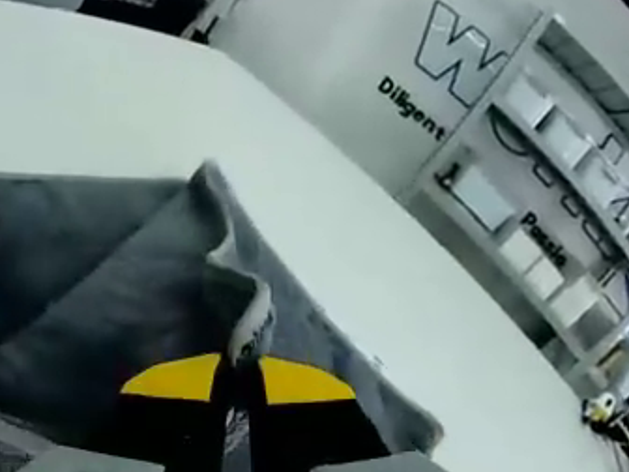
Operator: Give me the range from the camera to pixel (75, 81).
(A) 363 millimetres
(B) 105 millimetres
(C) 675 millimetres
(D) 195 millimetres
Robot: A
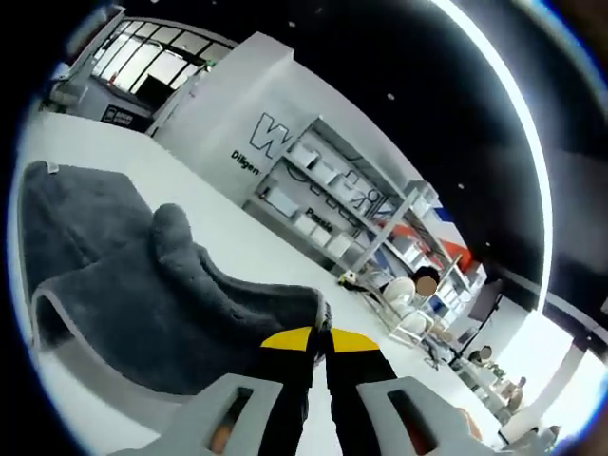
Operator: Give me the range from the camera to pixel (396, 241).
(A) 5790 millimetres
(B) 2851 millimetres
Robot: B
